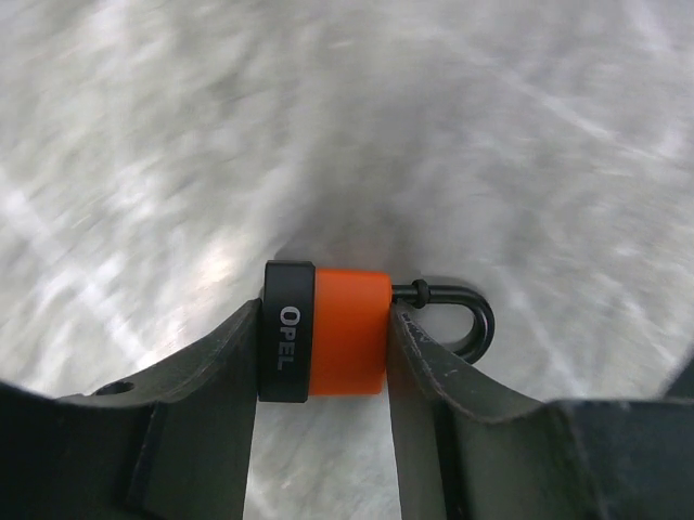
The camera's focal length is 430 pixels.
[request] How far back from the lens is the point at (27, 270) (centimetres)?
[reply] 14.9 centimeters.
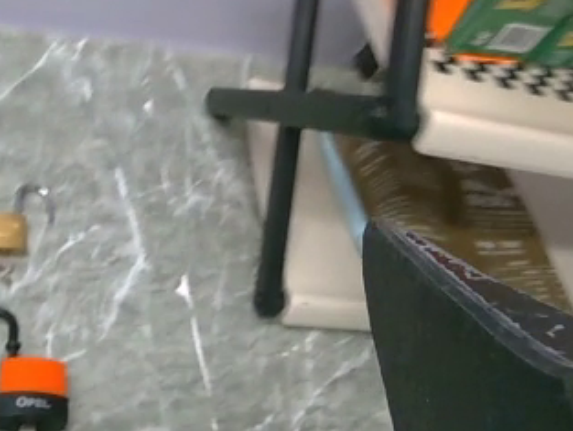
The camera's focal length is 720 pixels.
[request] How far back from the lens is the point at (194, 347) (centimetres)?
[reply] 53.2 centimeters.
